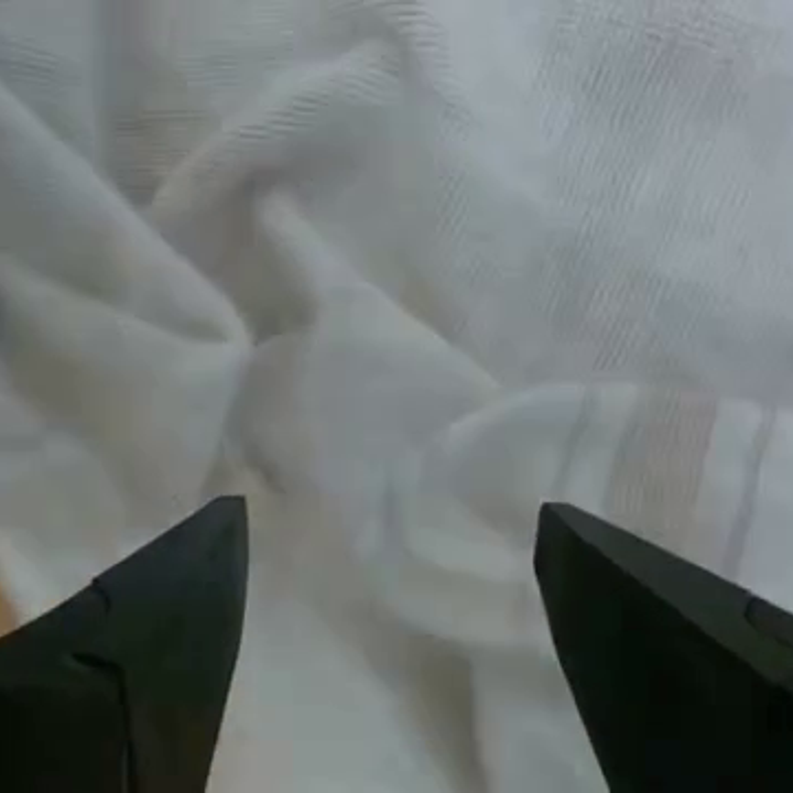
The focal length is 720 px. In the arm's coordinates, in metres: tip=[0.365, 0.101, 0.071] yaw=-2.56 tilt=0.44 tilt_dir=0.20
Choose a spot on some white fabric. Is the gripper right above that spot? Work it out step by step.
White fabric: at (413, 265)
Going straight down, the gripper lands at: (491, 426)
Error right in the image ~ -0.021 m
Error up in the image ~ 0.038 m
Image right, in the arm's axes = (cos(yaw), sin(yaw)) = (cos(-2.56), sin(-2.56)) = (-0.836, -0.549)
Image up, in the arm's axes = (-sin(yaw), cos(yaw)) = (0.549, -0.836)
Move = error right * image right + error up * image up = -0.021 * (-0.836, -0.549) + 0.038 * (0.549, -0.836) = (0.038, -0.020) m
Goal = tip + move = (0.365, 0.101) + (0.038, -0.020) = (0.403, 0.081) m
Distance to move = sqrt(0.038**2 + (-0.020)**2) = 0.043 m
Lined up (within 0.02 m)? 0.043 >= 0.02, so no
